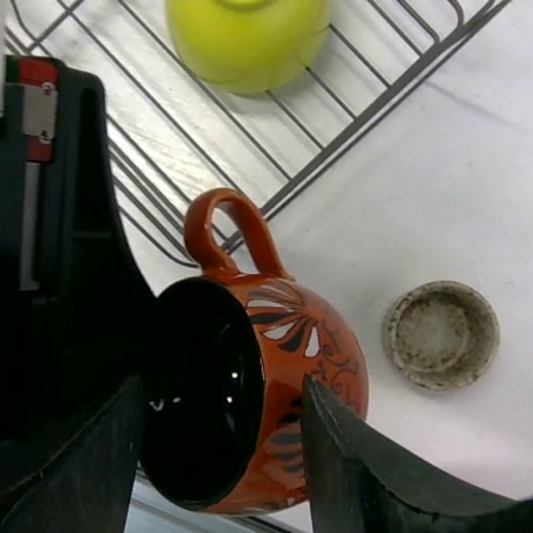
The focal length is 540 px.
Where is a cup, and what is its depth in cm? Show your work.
Pixel: (210, 359)
Opposite edges: (243, 514), (269, 233)
Size in the image = √((269 - 243)² + (514 - 233)²) = 282 px
Physical size ≈ 9.8 cm
Depth = focal length · physical size / size in the image = 540 · 9.8 / 282 = 18.8 cm
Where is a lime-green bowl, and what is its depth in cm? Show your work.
Pixel: (247, 47)
Opposite edges: (176, 47), (321, 47)
Size in the image = 321 - 176 = 145 px
Physical size ≈ 9.5 cm
Depth = focal length · physical size / size in the image = 540 · 9.5 / 145 = 35.4 cm
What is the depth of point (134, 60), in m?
0.389
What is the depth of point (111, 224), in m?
0.144
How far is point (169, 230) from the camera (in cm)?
39.4
